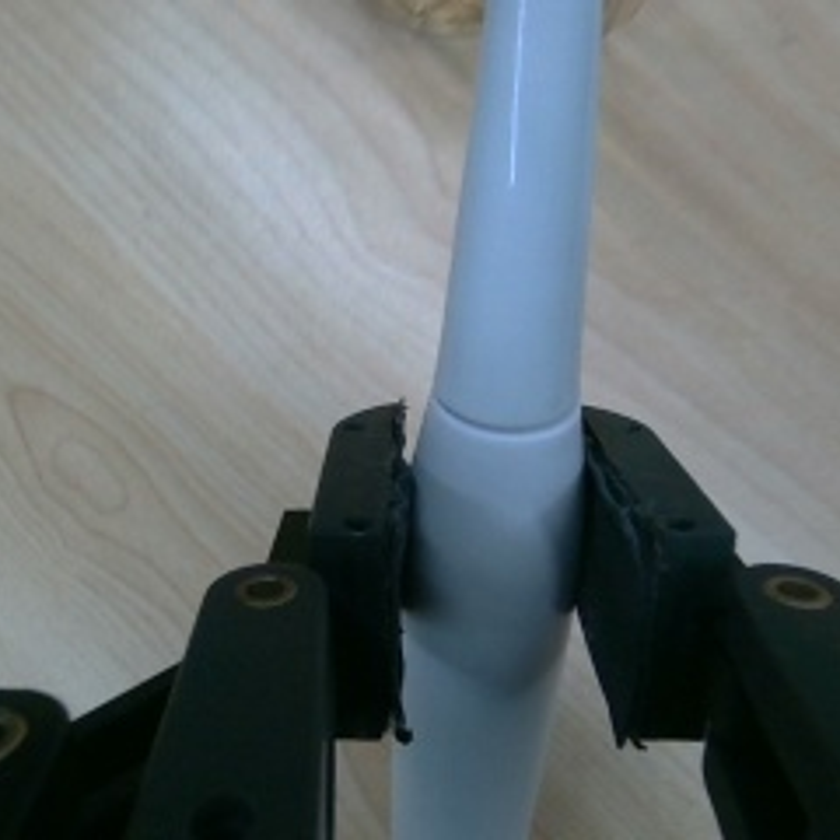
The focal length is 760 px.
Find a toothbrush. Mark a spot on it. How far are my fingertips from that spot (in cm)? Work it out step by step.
Where the fingertips would meet: pixel (479, 463), depth ≈ 11.2 cm
Toothbrush: pixel (498, 449), depth ≈ 8.3 cm
Forward = object depth − fingertip depth = 8.3 − 11.2 = -2.9 cm
Right of the fingertips ≈ 0.0 cm
Down from the fingertips ≈ -0.3 cm
Distance = √(forward² + right² + down²) = √((-2.9)² + 0.0² + (-0.3)²) = 2.9 cm
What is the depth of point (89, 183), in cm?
21.2
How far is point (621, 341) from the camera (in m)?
0.200
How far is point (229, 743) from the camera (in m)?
0.053
